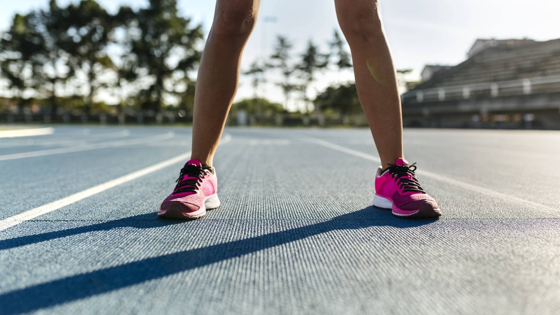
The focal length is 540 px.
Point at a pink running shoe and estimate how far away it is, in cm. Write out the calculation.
Position in the image: (403, 191)
Edge pixels: (377, 170), (433, 216)
Apparent span = sqrt((433 - 377)^2 + (216 - 170)^2) = 72 px
Actual span ≈ 16.5 cm
Depth = focal length * actual span / apparent span = 540 * 16.5 / 72 = 123.8 cm
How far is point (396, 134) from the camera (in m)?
1.29
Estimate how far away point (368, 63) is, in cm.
131.1
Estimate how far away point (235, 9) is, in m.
1.27
